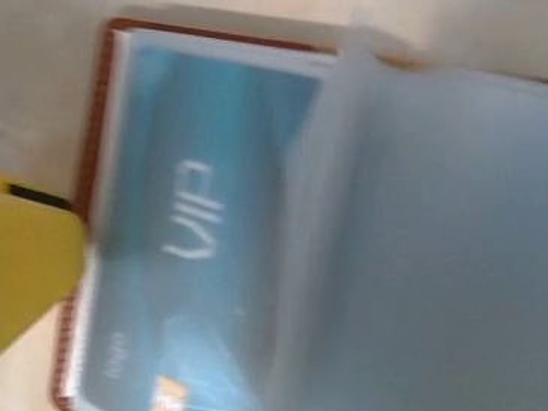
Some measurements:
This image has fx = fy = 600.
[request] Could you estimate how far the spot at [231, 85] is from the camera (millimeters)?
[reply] 121 mm
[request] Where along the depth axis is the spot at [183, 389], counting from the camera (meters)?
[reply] 0.129 m
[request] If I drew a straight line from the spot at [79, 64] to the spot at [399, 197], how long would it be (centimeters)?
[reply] 9.6 cm
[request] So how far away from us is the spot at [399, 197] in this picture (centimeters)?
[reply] 10.9 cm
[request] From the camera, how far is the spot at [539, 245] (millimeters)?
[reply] 97 mm
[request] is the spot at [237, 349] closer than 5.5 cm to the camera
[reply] No
